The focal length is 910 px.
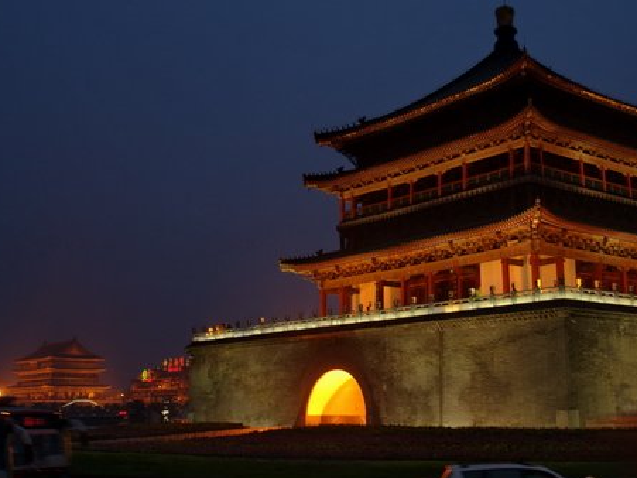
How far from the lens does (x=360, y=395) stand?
46916 millimetres

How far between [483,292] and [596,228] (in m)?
5.94

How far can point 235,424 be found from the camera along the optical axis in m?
45.7

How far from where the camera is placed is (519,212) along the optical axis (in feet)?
124

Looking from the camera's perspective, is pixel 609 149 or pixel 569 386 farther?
pixel 609 149

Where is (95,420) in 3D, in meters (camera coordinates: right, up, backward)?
(-17.75, -14.48, -73.67)

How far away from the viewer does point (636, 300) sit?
116 ft

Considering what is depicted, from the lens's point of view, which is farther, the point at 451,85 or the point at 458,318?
the point at 451,85

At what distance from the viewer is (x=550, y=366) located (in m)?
33.5

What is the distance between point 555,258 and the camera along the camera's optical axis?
39.9 meters

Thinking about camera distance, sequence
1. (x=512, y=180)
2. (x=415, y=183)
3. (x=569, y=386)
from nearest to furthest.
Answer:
(x=569, y=386) → (x=512, y=180) → (x=415, y=183)

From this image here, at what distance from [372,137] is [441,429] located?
64.5 feet

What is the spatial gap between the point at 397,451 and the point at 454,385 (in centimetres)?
642

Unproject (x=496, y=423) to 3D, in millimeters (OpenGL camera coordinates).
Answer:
(6917, -7168, -34951)

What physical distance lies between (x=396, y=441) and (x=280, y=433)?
7.34 meters

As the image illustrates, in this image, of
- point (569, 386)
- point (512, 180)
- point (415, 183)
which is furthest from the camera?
point (415, 183)

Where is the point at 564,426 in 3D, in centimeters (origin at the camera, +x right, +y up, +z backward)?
(897, -683, -3267)

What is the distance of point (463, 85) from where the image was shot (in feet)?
155

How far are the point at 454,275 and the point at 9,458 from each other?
3049cm

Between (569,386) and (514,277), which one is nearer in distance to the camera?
(569,386)

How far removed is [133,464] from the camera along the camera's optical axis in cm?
3068

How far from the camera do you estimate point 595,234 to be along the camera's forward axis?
130 ft

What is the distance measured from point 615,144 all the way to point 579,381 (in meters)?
14.6
